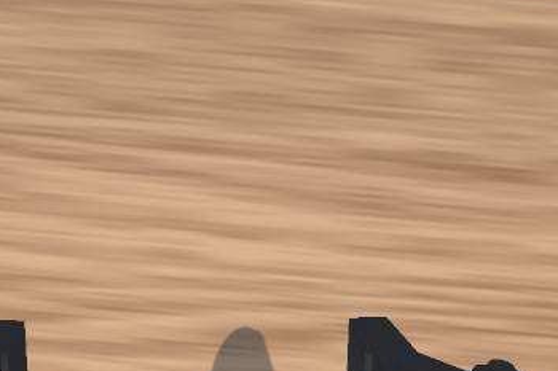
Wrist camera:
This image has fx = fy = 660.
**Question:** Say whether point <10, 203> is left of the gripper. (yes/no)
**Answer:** yes

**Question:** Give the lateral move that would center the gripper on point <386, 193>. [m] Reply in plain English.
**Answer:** Should be 0.076 m right.

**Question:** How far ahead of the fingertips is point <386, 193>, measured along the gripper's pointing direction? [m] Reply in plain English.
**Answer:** Roughly 0.107 m.

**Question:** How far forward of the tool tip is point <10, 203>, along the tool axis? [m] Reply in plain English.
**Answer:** Around 0.110 m to go.

